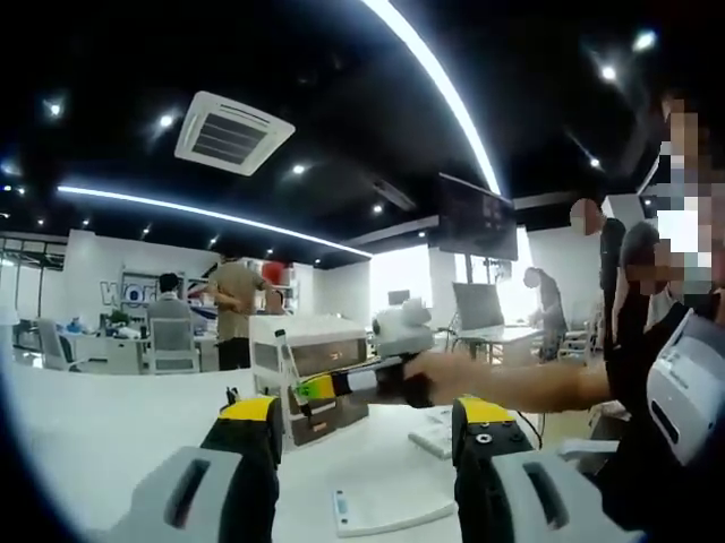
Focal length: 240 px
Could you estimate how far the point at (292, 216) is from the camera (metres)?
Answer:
4.21 meters
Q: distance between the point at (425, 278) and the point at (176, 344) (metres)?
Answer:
4.85 meters
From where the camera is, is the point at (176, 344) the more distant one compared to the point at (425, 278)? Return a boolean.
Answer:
false
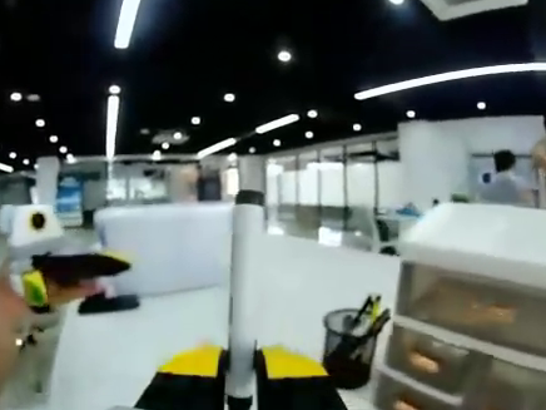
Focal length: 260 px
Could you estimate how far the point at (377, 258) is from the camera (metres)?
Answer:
1.03 meters
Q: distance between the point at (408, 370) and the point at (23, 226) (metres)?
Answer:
0.47 meters
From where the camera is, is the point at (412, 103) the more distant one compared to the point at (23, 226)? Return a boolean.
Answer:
true
